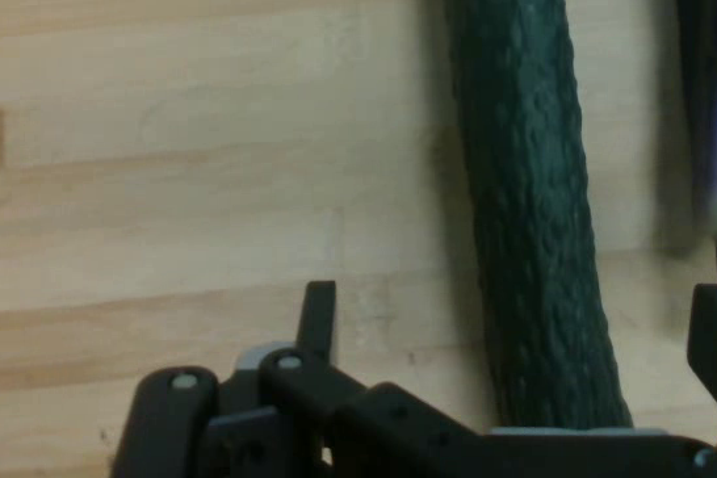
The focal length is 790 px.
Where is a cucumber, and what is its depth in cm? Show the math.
Position in the image: (548, 340)
Edge pixels: (464, 147), (581, 130)
Size in the image = √((581 - 464)² + (147 - 130)²) = 118 px
Physical size ≈ 3.5 cm
Depth = focal length × physical size / size in the image = 790 × 3.5 / 118 = 23.4 cm
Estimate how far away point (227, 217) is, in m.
0.263
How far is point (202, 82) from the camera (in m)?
0.273
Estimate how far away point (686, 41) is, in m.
0.253
